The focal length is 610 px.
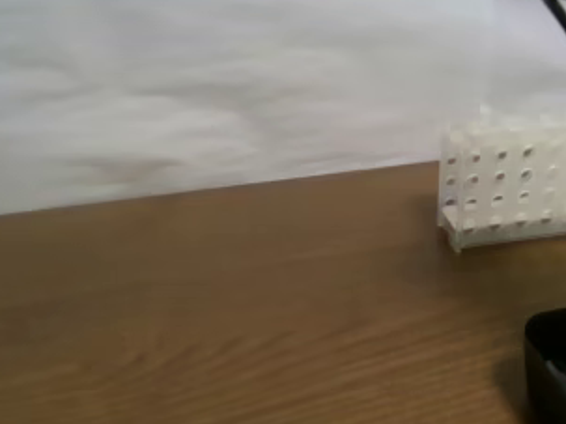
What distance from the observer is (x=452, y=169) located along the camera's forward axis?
1.516 feet

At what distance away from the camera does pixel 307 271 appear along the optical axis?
0.48 m

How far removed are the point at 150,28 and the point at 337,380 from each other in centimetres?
37.3

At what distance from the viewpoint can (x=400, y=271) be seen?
0.46m

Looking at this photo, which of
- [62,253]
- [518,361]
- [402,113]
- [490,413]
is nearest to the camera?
[490,413]

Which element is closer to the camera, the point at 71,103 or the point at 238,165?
the point at 71,103

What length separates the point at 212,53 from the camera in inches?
23.03

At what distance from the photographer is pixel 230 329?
1.374 ft

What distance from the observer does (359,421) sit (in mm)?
329

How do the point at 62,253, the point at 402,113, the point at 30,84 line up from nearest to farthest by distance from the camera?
the point at 62,253, the point at 30,84, the point at 402,113

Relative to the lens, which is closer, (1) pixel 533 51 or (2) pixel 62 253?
(2) pixel 62 253

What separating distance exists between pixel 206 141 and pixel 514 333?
0.36 m

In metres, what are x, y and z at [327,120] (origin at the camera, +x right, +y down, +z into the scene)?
(0.047, -0.093, 0.626)

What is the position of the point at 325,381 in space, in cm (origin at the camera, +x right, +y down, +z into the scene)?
(2.7, 10.4, 36.1)

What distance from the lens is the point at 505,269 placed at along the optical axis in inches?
17.84

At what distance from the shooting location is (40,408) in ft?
1.20

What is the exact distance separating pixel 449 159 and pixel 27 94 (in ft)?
1.28

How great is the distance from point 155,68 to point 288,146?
0.15m

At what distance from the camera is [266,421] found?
13.27 inches

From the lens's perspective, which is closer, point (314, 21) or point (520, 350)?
point (520, 350)

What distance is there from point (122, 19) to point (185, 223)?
0.19 m

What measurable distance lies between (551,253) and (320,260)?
0.19 metres

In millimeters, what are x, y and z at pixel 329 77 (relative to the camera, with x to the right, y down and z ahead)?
(47, -132, 606)
